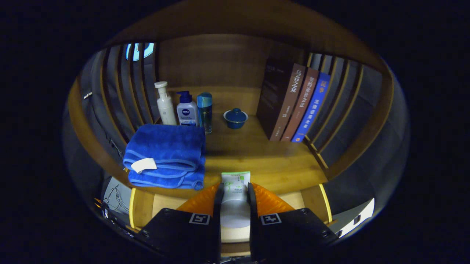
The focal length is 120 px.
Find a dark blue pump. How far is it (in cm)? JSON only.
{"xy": [186, 110], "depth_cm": 30.9}
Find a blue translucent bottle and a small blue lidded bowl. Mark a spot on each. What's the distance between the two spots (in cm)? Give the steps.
Blue translucent bottle: pixel (205, 112), depth ≈ 29.1 cm
Small blue lidded bowl: pixel (235, 118), depth ≈ 35.1 cm
Difference in the image plane ≈ 7.6 cm
Depth difference = 35.1 - 29.1 = 6.0 cm
Straight-line distance = √(difference in the image plane² + depth difference²) = √(7.6² + 6.0²) = 9.7 cm
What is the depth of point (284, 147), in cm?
34.5
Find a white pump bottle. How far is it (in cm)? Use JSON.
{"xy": [165, 104], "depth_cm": 26.7}
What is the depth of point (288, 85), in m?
0.237
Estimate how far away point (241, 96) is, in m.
0.407
